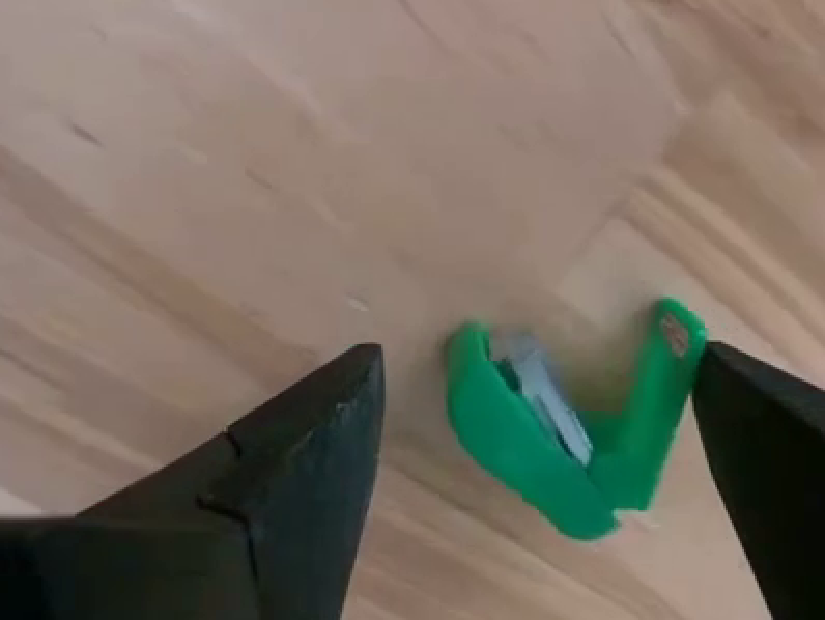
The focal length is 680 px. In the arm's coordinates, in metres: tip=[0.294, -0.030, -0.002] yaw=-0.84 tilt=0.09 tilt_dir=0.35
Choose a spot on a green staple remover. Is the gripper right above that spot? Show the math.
Green staple remover: at (581, 461)
Spot straight below the gripper: (544, 355)
Error right in the image ≈ 0.006 m
Error up in the image ≈ -0.019 m
Image right, in the arm's axes = (cos(yaw), sin(yaw)) = (cos(-0.84), sin(-0.84)) = (0.667, -0.745)
Image up, in the arm's axes = (-sin(yaw), cos(yaw)) = (0.745, 0.667)
Move = error right · image right + error up · image up = 0.006 · (0.667, -0.745) + (-0.019) · (0.745, 0.667) = (-0.010, -0.017) m
Goal = tip + move = (0.294, -0.030) + (-0.010, -0.017) = (0.284, -0.047) m
Length of the move = √((-0.010)² + (-0.017)²) = 0.01972 m
Lined up (within 0.02 m)? 0.01972 < 0.02, so yes
